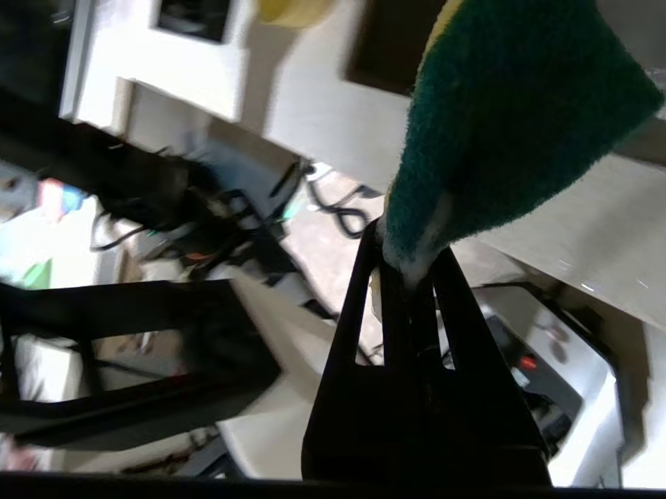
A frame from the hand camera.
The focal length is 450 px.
Query: From this vantage point, how far off is the spot at column 141, row 43?
Result: Roughly 37.4 inches
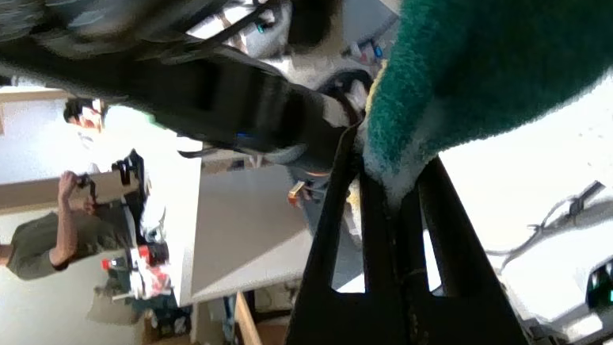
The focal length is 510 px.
Query: From this vantage point, how far off is the spot at column 344, row 97?
Result: Roughly 21.9 inches
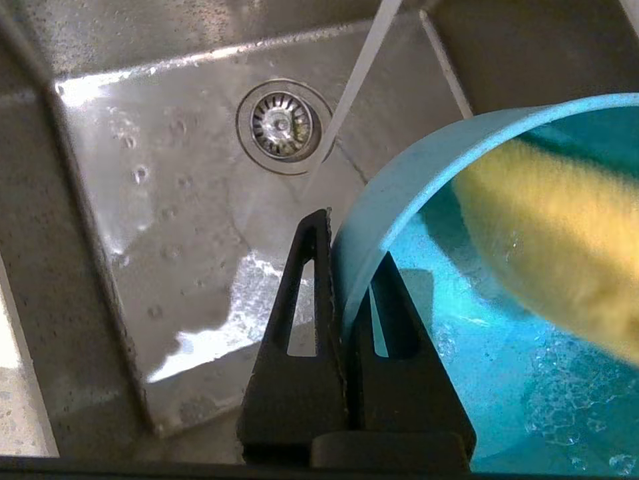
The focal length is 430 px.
Query: From this vantage point, how far off is the drain strainer located at column 281, row 125?
Result: Roughly 19.5 inches
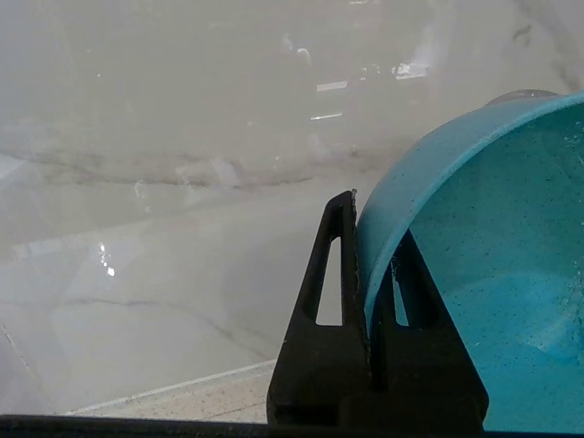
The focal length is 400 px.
Query: From this vantage point, how far off is the light blue bowl located at column 537, row 274?
Result: Roughly 6.1 inches
